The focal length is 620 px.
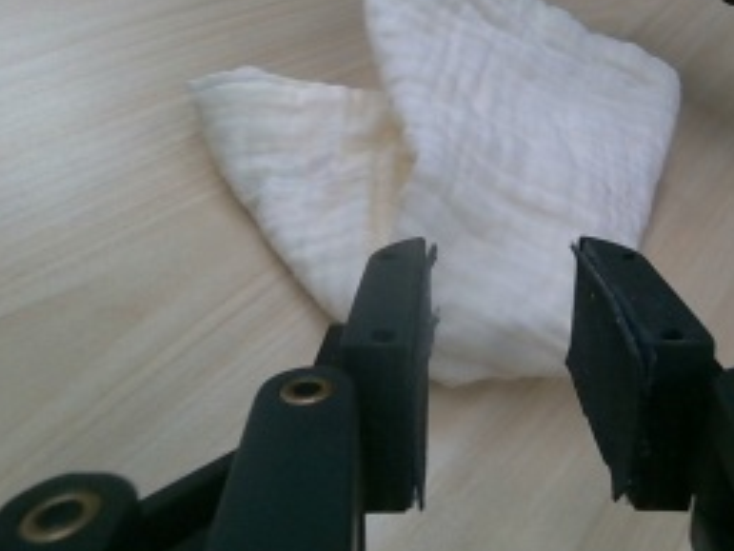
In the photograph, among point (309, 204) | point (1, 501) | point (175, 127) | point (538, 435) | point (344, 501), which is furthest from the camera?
point (175, 127)

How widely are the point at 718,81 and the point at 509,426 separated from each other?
265 millimetres

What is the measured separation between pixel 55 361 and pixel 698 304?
20.7cm

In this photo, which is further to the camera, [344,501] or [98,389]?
[98,389]

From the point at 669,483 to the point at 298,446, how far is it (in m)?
0.048

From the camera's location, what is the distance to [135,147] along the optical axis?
232 millimetres

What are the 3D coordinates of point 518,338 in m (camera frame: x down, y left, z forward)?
(0.017, -0.042, 0.169)

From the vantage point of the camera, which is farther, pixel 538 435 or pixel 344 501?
pixel 538 435

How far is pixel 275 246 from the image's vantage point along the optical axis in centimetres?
20.6

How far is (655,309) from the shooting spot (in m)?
0.079

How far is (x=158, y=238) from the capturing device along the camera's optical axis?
0.207 meters

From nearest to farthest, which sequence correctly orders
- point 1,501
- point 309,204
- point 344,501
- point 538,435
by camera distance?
point 344,501
point 1,501
point 538,435
point 309,204

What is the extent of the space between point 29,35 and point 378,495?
0.870 feet

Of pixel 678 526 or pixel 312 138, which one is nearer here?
pixel 678 526

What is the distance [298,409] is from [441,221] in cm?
11.0

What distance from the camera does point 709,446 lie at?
0.069 m

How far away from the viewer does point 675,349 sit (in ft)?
0.232

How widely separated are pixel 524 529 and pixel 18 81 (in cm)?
23.8

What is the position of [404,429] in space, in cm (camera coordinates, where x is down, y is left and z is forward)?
(1.9, -0.5, 7.6)

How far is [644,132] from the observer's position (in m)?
0.234

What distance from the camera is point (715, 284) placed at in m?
0.223

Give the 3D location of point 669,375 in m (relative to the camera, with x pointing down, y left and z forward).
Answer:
(0.012, -0.037, 0.072)

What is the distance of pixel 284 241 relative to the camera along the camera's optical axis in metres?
0.201
